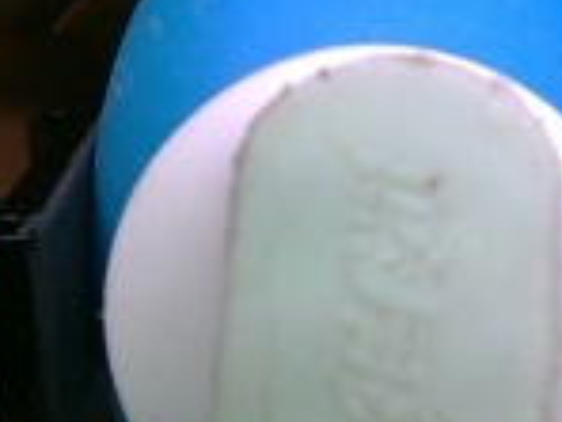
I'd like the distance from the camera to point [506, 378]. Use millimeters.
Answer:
65 millimeters.
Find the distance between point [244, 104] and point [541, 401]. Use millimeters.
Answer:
32 millimeters.
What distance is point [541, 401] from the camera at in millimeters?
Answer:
65 millimeters.
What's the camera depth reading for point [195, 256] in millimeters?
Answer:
65 millimeters.
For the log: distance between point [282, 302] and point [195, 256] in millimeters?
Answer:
8 millimeters.
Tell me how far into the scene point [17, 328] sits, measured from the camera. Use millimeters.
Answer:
78 millimeters.
